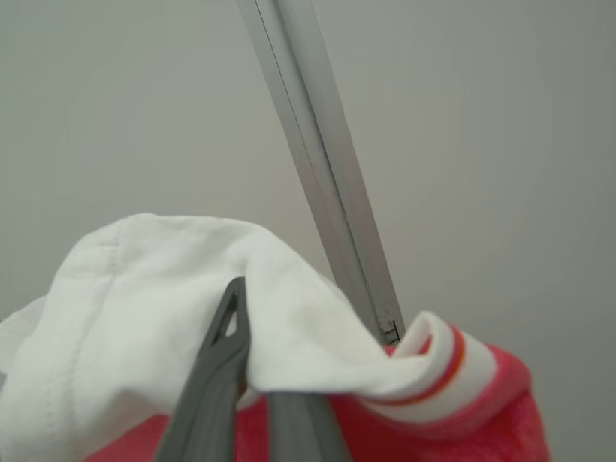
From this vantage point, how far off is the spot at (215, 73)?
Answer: ~43.0 centimetres
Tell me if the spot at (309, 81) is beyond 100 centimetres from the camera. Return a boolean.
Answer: False
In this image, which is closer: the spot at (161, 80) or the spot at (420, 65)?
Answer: The spot at (420, 65)
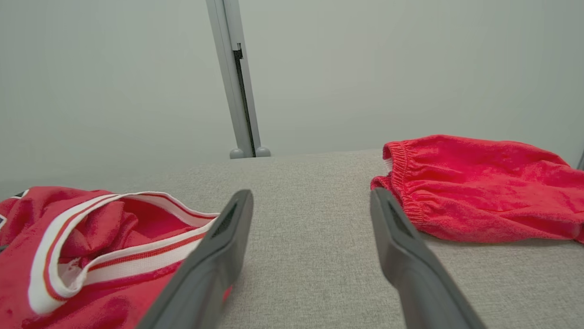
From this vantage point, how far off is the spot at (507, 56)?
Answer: ~67.6 centimetres
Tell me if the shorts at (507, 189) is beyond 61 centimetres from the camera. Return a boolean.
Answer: False
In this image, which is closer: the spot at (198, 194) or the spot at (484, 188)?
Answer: The spot at (484, 188)
